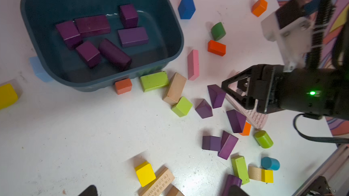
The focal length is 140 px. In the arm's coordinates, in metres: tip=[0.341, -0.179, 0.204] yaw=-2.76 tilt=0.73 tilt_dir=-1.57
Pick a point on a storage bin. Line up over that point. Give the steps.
Storage bin: pixel (93, 84)
Going straight down, the gripper lands at: (132, 163)
Gap right in the picture ≈ -0.071 m
Gap up in the picture ≈ 0.117 m
Picture right, in the arm's axes = (cos(yaw), sin(yaw)) = (cos(-2.76), sin(-2.76)) = (-0.928, -0.372)
Picture up, in the arm's axes = (-sin(yaw), cos(yaw)) = (0.372, -0.928)
Move = gap right * picture right + gap up * picture up = -0.071 * (-0.928, -0.372) + 0.117 * (0.372, -0.928) = (0.109, -0.082) m
New position = tip + move = (0.341, -0.179) + (0.109, -0.082) = (0.450, -0.261) m
Length of the move = sqrt(0.109^2 + (-0.082)^2) = 0.136 m
Already lined up (within 0.02 m)? 0.136 >= 0.02, so no
